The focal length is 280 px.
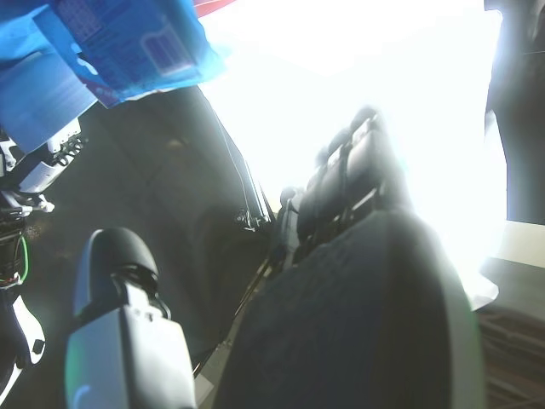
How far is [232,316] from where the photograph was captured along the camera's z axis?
1069 millimetres

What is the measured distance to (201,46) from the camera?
0.144 meters

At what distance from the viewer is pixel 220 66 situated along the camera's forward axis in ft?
0.498

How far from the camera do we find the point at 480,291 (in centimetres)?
50.1

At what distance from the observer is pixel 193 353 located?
95.2 cm
